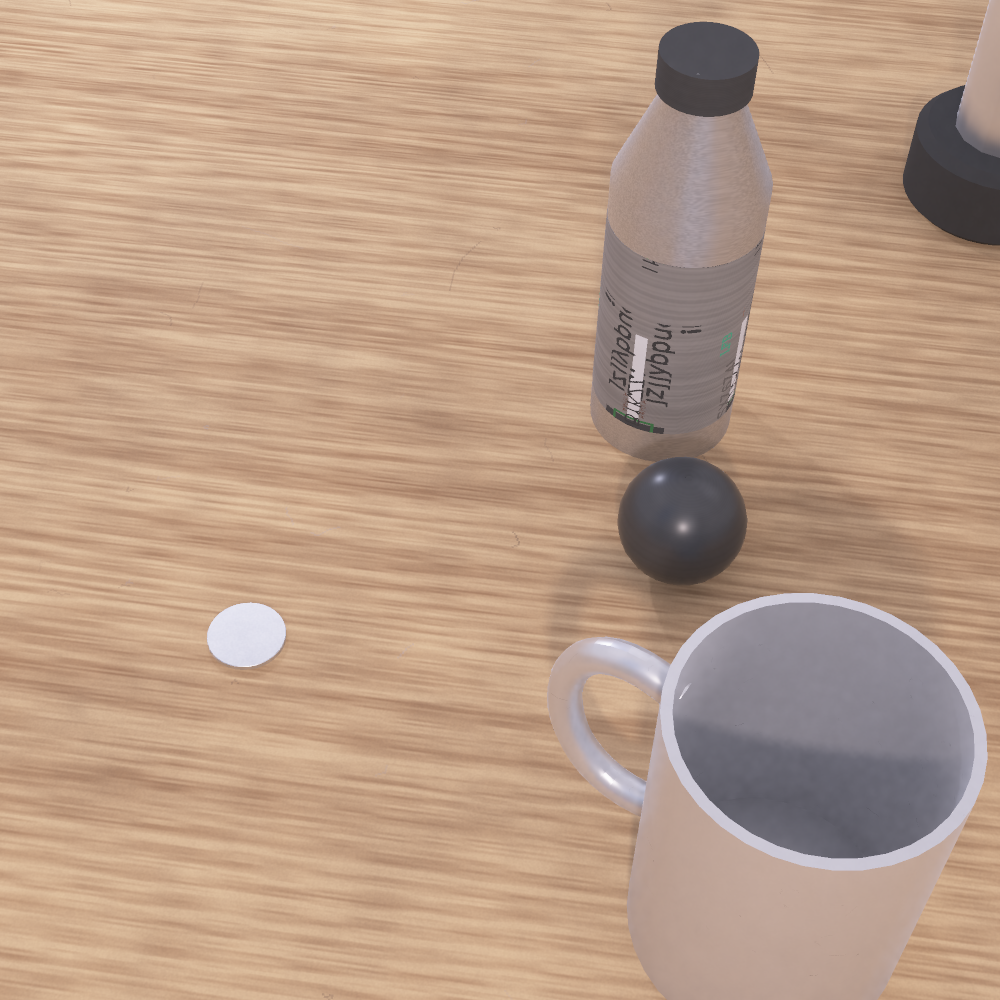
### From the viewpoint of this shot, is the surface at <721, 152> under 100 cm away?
Yes

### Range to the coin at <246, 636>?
52.1 cm

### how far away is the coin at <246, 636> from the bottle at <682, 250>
18.7 cm

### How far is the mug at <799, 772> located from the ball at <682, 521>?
8.9 cm

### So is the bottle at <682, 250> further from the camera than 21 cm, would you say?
Yes

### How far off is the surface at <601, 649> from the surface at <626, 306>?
15.3 cm

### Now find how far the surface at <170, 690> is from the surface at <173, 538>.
6.3 cm

